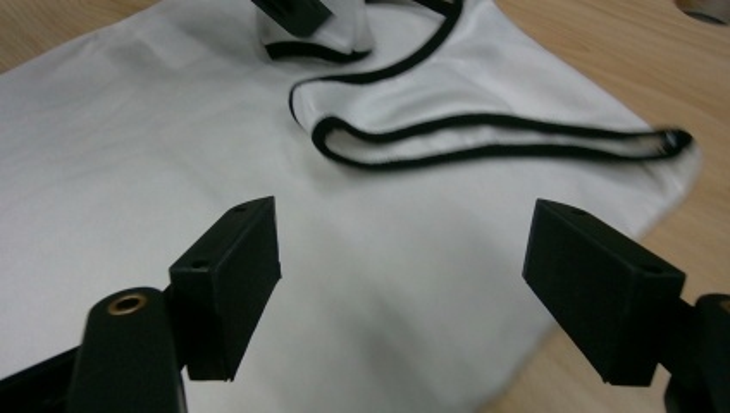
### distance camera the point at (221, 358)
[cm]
7.0

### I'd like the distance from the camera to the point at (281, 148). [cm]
19.4

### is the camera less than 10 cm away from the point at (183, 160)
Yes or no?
No.

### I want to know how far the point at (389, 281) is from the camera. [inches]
6.0

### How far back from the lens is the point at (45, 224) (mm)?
174

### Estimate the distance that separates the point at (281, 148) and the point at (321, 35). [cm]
8.4

